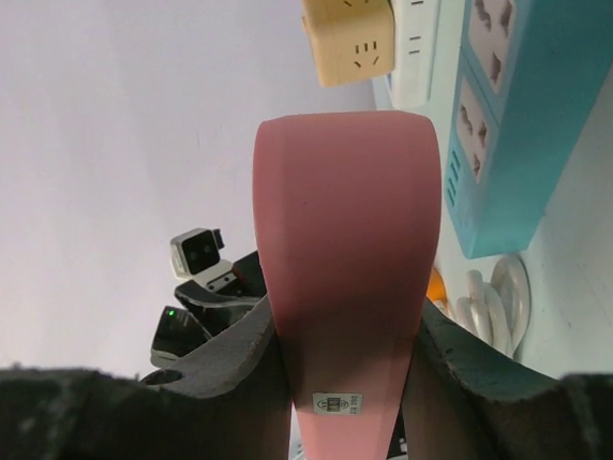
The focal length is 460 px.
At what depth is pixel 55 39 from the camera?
0.878 metres

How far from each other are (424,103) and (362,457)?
30.7 centimetres

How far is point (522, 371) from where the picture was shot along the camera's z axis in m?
0.073

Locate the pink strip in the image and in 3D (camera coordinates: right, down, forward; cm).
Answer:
(346, 255), at (0.8, 0.5, 8.8)

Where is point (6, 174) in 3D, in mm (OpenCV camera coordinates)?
(-566, -106, 925)

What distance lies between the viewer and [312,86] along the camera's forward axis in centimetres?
85.7

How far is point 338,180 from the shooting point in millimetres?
85

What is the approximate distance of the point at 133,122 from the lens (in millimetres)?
892

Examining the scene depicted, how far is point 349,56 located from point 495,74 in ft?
0.635

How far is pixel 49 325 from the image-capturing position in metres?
0.970

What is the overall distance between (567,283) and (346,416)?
0.119 m

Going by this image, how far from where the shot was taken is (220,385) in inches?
2.64

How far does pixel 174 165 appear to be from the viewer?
89.9cm

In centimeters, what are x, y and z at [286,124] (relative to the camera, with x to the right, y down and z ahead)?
(-0.4, -2.0, 9.0)

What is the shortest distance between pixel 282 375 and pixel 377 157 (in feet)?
0.178

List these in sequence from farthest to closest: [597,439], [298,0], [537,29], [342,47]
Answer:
1. [298,0]
2. [342,47]
3. [537,29]
4. [597,439]

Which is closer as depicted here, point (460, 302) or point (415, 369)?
point (415, 369)

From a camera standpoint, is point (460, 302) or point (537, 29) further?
point (460, 302)
